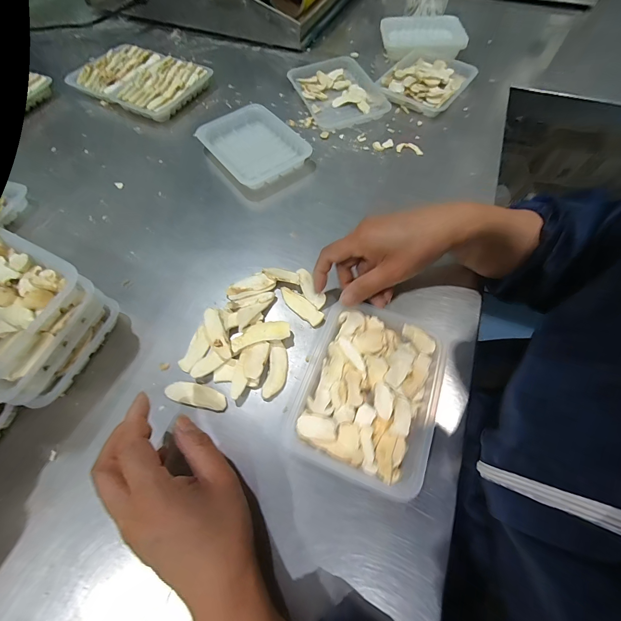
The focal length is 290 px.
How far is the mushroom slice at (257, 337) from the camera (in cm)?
31.8
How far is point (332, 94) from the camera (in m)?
0.516
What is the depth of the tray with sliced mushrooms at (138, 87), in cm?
55.7
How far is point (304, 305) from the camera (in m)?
0.339
